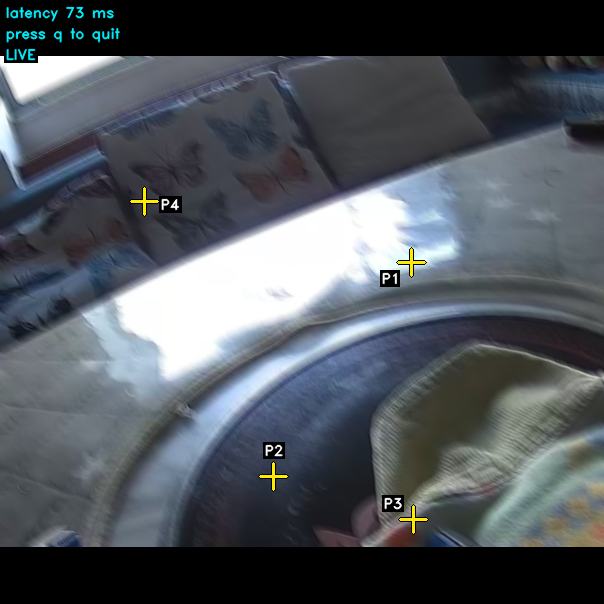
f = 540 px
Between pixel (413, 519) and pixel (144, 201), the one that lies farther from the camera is pixel (144, 201).
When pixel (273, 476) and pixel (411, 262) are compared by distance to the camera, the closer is pixel (273, 476).
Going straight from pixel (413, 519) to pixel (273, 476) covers 8.3cm.
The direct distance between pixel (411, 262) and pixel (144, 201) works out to 138.2cm.
